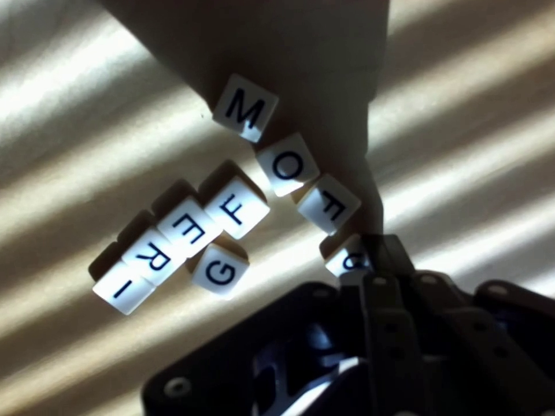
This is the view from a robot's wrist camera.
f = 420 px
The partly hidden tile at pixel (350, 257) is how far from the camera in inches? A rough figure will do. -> 7
